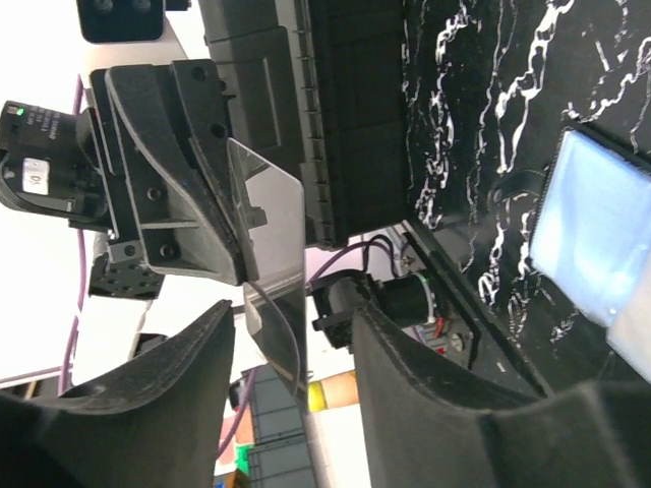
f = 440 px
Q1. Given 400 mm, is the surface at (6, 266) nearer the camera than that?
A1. no

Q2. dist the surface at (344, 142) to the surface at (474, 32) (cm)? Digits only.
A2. 19.7

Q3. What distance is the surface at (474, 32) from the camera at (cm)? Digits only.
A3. 35.0

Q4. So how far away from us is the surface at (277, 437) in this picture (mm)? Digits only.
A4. 2362

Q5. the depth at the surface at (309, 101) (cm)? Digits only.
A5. 47.1

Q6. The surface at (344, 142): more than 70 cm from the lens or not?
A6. no

